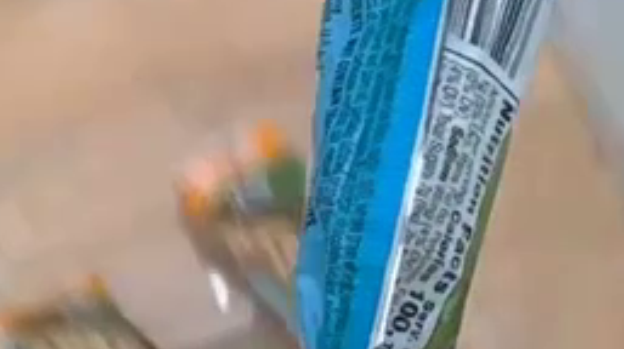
Operator: Say the depth of pixel (x=348, y=8).
A. 0.18 meters
B. 0.06 meters
C. 0.11 meters
Robot: C. 0.11 meters
Operator: Please verify whether the lens is less than 0.49 meters from pixel (x=596, y=229).
A. Yes
B. No
Robot: A. Yes
Operator: Seen from the camera, which is farther off, pixel (x=440, y=61) or pixel (x=234, y=83)?
A. pixel (x=440, y=61)
B. pixel (x=234, y=83)
Robot: B. pixel (x=234, y=83)
Operator: How far off is pixel (x=13, y=15) from whoever took this picture?
A. 0.07 meters
B. 0.27 meters
C. 0.14 meters
D. 0.04 meters
Robot: B. 0.27 meters
Operator: How far is pixel (x=193, y=52) from where the picture was taken?
A. 0.06 meters
B. 0.13 meters
C. 0.27 meters
D. 0.03 meters
Robot: C. 0.27 meters
